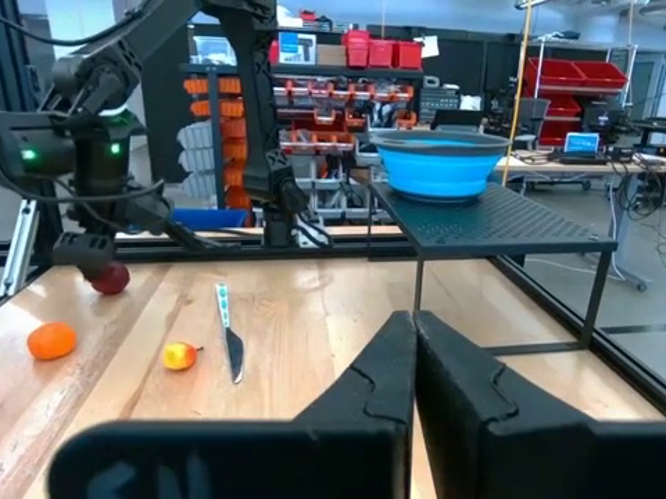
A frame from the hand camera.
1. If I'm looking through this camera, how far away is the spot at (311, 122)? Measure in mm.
2339 mm
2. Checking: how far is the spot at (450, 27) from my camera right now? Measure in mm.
4121 mm
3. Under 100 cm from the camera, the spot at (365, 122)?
No
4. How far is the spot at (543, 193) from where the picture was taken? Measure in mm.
4260 mm
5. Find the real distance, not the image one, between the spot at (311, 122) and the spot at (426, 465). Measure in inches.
85.1 in
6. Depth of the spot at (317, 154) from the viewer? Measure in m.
2.321 m
